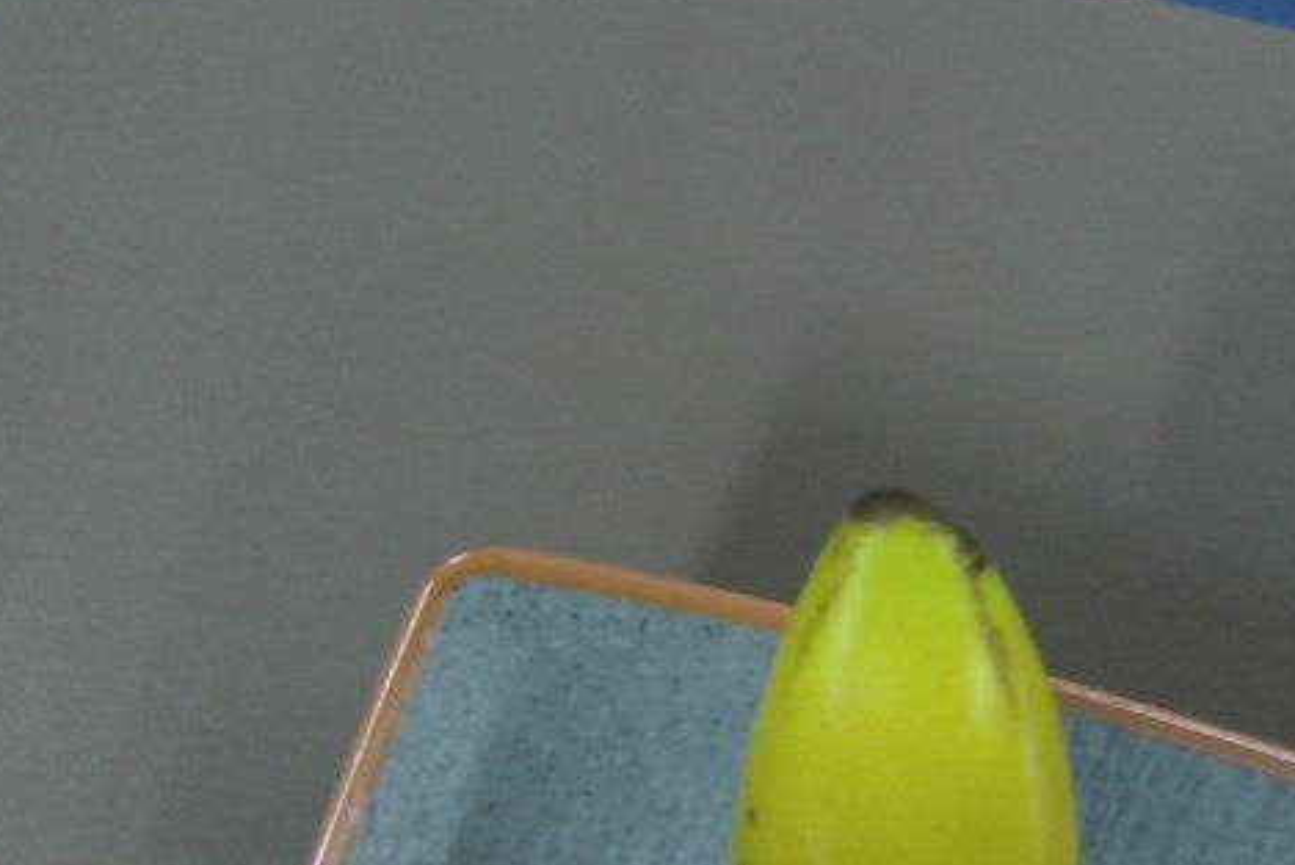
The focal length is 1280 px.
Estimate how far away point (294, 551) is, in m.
0.24
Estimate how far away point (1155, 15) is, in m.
0.26
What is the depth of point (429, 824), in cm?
17.9
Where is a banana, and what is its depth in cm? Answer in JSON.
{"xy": [904, 772], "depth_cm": 13.5}
